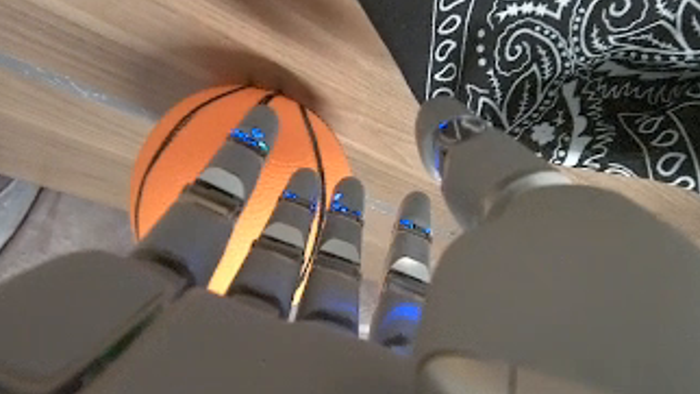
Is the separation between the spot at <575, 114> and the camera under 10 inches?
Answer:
Yep.
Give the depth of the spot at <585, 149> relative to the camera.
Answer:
7.9 inches.
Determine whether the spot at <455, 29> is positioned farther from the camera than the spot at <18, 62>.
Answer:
Nope.
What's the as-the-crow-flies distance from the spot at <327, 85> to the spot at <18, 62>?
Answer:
7.3 inches.
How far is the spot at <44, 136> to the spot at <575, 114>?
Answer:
15.3 inches.
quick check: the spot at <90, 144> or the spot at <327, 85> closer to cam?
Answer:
The spot at <327, 85>.
